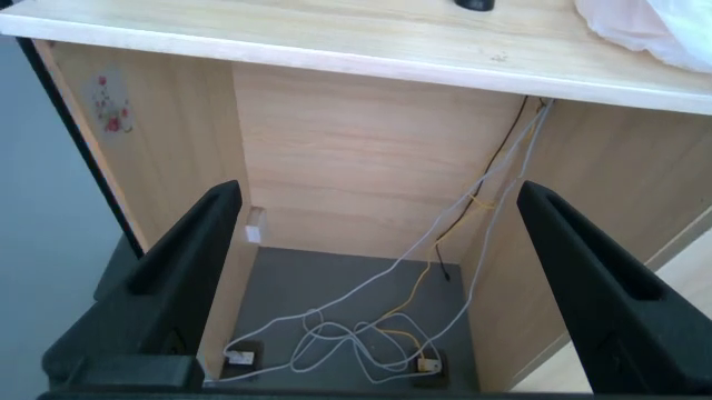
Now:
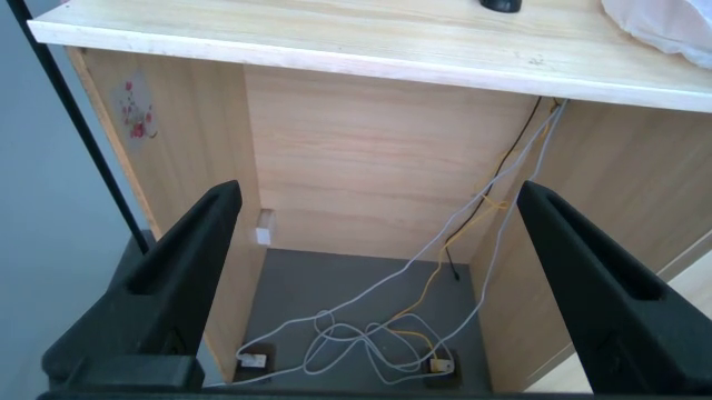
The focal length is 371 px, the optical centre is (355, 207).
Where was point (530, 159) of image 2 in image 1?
[517, 159]
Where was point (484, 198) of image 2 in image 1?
[472, 198]
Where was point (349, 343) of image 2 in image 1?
[337, 342]
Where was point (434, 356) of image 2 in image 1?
[421, 355]
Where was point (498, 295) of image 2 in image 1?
[486, 294]
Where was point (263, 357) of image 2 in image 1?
[250, 354]
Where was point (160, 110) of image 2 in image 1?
[139, 105]
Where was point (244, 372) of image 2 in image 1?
[231, 369]
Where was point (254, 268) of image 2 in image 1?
[243, 266]
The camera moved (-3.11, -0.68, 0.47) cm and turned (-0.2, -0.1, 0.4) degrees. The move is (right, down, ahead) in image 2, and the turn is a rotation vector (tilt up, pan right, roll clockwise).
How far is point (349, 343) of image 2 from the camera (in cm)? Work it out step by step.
Match in image 1: (337, 342)
Lens distortion: small
With the camera's turn undone = (337, 342) rotated by (0.2, 0.1, -0.4) degrees = (339, 341)
Shift in x = 339 − 349 = -10 px
Pixels from centre = 339 − 355 = -16 px
Depth = (focal length × move right − pixels from centre × move ahead) / shift = (371 × (-3.11) − (-16) × 0.47) / (-10) = (-1153.81 − (-7.52)) / (-10) = -1146.29 / (-10) = 114.6 cm
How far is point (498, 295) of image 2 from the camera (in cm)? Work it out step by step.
Match in image 1: (486, 294)
Lens distortion: small
With the camera's turn undone = (486, 294) rotated by (0.2, 0.1, -0.4) degrees = (487, 292)
Shift in x = 487 − 498 = -11 px
Pixels from centre = 487 − 355 = 132 px
Depth = (focal length × move right − pixels from centre × move ahead) / shift = (371 × (-3.11) − 132 × 0.47) / (-11) = (-1153.81 − 62.04) / (-11) = -1215.85 / (-11) = 110.5 cm
